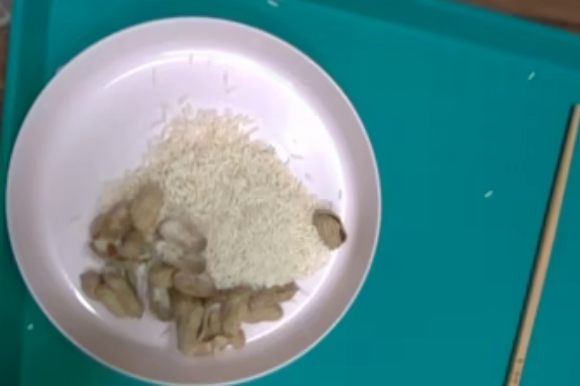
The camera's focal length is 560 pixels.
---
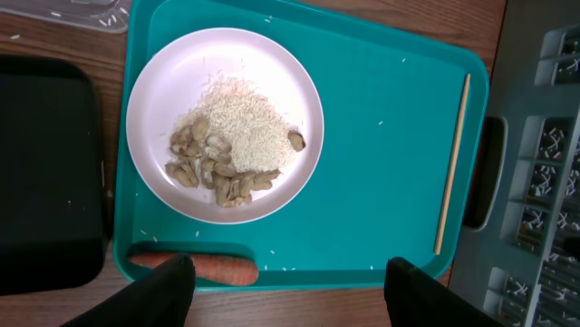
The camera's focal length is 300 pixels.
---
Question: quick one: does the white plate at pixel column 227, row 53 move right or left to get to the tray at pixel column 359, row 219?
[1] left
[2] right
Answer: [2] right

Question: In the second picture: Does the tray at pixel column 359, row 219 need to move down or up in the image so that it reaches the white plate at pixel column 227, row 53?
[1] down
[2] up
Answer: [2] up

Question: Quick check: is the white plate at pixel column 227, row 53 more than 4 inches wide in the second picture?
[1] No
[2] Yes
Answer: [2] Yes

